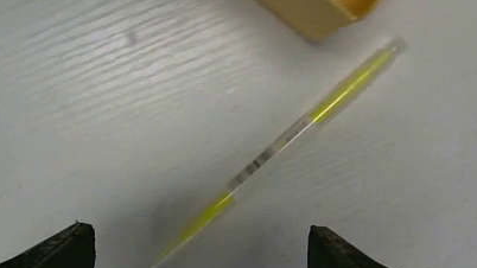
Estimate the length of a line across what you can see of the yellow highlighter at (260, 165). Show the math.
Physical span ≈ 14.8 cm
Edges: (159, 255), (403, 41)
Span in the image = √((403 - 159)² + (255 - 41)²) = 325 px
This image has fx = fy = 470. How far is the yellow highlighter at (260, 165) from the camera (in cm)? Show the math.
Distance = focal length × physical span / span in the image = 470 × 14.8 / 325 = 21.4 cm
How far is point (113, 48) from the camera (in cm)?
20.3
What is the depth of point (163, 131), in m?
0.21
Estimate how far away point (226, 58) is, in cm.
20.5
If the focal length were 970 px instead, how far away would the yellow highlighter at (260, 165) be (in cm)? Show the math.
Distance = focal length × physical span / span in the image = 970 × 14.8 / 325 = 44.2 cm
